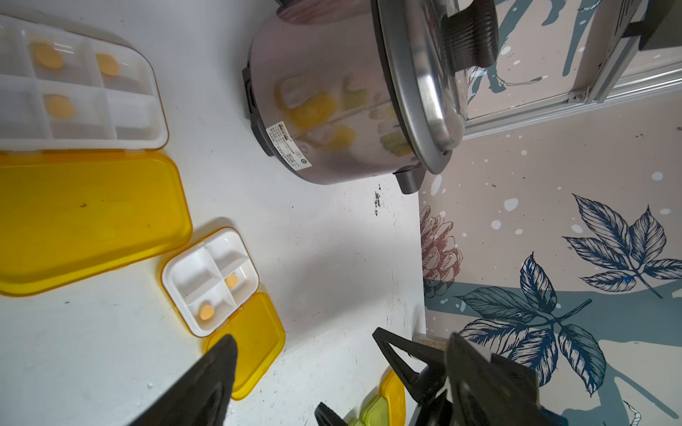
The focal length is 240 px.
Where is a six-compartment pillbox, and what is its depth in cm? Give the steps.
Location: (74, 85)
Opposite edges: (96, 39), (96, 273)
Apparent size = 273 − 39 = 234 px
Physical size ≈ 14.0 cm
Depth = focal length × physical size / apparent size = 240 × 14.0 / 234 = 14.4 cm
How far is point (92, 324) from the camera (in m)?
0.152
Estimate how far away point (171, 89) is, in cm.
20.1
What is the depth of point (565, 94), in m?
0.581
